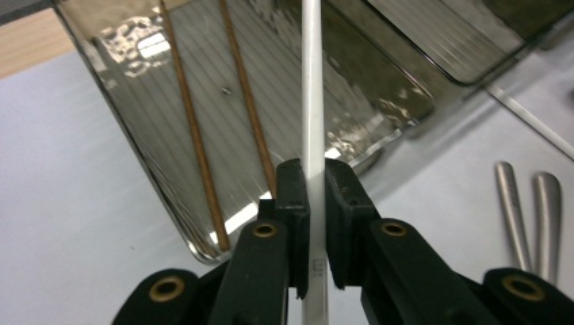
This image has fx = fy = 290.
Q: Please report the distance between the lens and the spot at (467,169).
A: around 23 centimeters
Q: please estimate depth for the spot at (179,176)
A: around 22 centimeters
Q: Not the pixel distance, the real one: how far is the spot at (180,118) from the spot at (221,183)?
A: around 7 centimeters
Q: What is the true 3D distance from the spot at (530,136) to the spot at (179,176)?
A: around 29 centimeters
